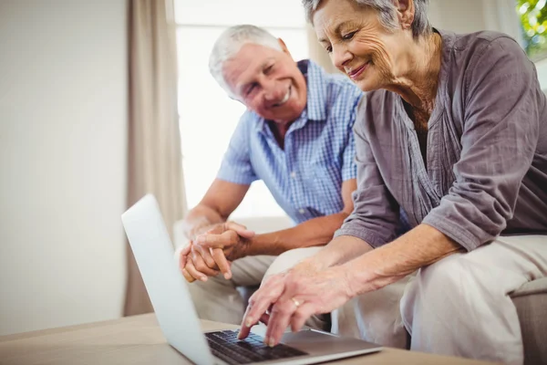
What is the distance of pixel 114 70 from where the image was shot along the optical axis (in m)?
3.19

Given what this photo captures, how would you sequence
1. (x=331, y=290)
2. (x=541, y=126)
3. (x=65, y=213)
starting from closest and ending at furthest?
(x=331, y=290) → (x=541, y=126) → (x=65, y=213)

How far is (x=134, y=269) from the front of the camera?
10.1 ft

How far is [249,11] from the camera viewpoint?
3543 mm

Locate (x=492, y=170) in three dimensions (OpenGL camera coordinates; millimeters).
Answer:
(374, 21, -840)

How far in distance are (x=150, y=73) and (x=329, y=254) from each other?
100 inches

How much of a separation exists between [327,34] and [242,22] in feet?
8.68

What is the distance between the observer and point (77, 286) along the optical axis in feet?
9.54

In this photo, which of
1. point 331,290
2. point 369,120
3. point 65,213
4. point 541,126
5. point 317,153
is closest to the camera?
point 331,290

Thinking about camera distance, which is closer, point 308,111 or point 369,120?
point 369,120

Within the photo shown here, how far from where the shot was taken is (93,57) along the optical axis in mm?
3117

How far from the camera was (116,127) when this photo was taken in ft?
10.3

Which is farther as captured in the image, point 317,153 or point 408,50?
point 317,153

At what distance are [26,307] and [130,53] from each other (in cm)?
167

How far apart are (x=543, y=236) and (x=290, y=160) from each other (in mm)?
899

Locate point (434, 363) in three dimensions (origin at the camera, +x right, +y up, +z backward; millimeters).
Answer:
(174, -196, -532)

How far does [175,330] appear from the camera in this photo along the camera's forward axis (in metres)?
0.73

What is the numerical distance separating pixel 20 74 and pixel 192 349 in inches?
109

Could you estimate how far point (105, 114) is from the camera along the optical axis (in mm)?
3119

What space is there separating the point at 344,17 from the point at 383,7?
0.08 metres

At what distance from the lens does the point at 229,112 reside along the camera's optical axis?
339 cm

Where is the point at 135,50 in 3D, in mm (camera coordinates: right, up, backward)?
(-899, 857, -3201)

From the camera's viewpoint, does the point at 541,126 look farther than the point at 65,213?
No
